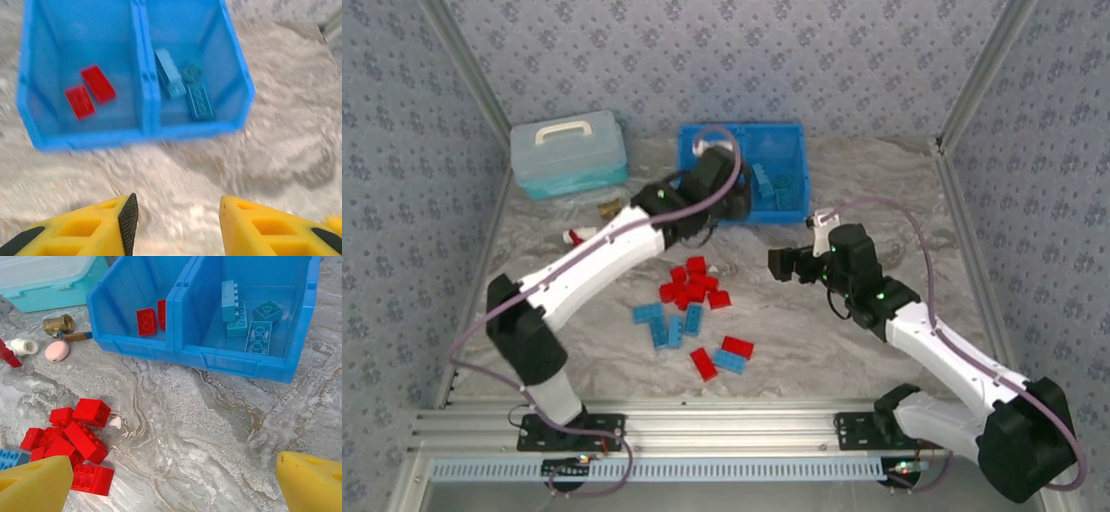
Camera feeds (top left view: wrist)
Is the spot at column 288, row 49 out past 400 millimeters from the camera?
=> yes
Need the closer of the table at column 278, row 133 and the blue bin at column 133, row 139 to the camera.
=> the blue bin
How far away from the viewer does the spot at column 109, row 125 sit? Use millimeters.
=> 352 millimeters
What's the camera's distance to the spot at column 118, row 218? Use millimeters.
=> 69 millimeters
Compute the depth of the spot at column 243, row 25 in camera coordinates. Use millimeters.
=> 517 millimeters
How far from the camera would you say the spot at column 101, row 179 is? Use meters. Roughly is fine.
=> 0.32 meters
